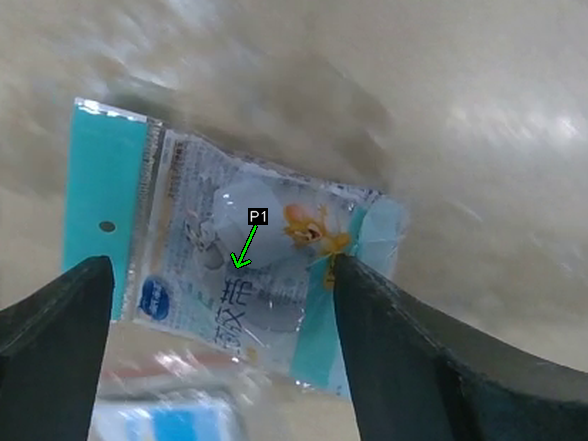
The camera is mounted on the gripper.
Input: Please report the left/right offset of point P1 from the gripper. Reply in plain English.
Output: In the left-right direction, point P1 is displaced from the claw by 4 millimeters to the right.
